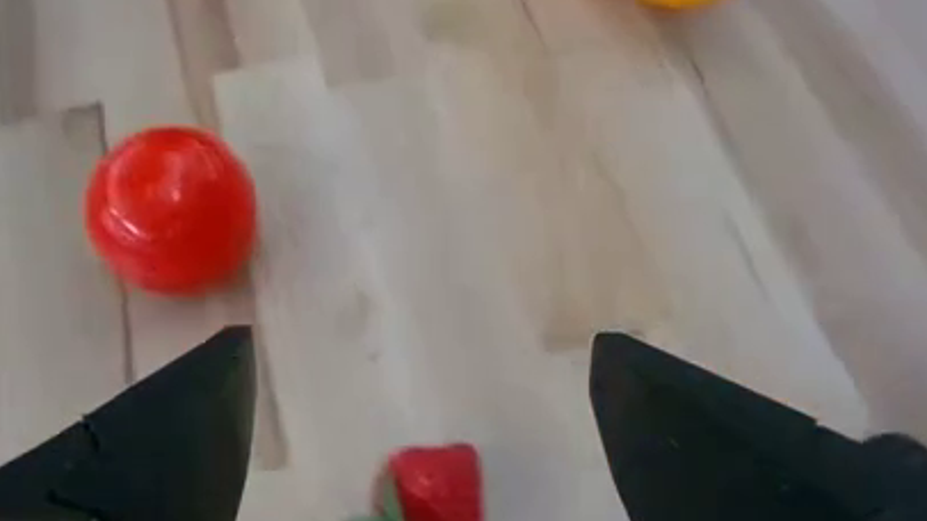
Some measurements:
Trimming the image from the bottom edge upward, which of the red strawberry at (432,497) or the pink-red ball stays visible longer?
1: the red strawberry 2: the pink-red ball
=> 2
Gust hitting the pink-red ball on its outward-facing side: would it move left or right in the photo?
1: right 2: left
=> 1
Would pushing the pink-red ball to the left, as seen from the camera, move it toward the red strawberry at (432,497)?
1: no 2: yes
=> 1
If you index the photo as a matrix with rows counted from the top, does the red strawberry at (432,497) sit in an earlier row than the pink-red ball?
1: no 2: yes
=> 1
